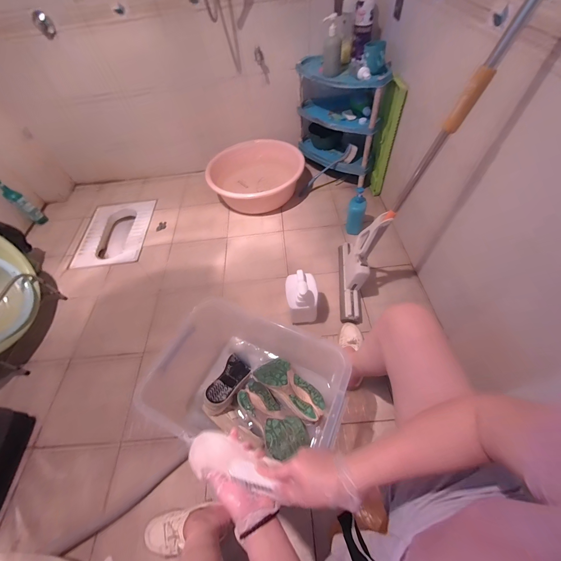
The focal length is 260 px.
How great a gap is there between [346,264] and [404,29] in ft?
3.089

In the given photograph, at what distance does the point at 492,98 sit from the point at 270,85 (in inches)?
42.16

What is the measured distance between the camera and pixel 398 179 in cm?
120.7

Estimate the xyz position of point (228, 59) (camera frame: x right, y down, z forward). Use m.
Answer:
(-0.257, -1.082, 1.256)

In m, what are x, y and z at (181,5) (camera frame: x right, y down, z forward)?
(-0.427, -1.184, 1.104)

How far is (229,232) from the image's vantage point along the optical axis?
1.397 meters

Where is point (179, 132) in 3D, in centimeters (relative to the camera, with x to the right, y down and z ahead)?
(-61.1, -89.8, 155.0)

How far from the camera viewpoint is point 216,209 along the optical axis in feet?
5.000

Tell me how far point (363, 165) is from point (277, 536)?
1459mm

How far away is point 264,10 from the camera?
1.114 metres

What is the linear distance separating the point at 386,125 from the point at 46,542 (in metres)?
1.861

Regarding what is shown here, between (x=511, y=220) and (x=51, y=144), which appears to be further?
(x=51, y=144)

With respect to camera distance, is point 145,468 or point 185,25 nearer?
point 145,468

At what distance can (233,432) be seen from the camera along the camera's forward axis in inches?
20.21

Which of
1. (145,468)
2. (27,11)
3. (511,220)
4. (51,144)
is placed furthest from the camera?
(51,144)

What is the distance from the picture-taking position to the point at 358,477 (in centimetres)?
35.0

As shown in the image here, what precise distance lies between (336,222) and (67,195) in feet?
5.717

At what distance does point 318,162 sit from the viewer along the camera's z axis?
1585mm

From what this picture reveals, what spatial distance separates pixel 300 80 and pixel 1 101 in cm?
148.2

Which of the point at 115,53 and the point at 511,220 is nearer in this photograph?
the point at 511,220

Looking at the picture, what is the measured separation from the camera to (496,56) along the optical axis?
18.50 inches

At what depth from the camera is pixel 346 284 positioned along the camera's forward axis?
1035mm

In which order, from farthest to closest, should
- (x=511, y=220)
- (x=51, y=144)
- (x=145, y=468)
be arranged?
(x=51, y=144) > (x=145, y=468) > (x=511, y=220)
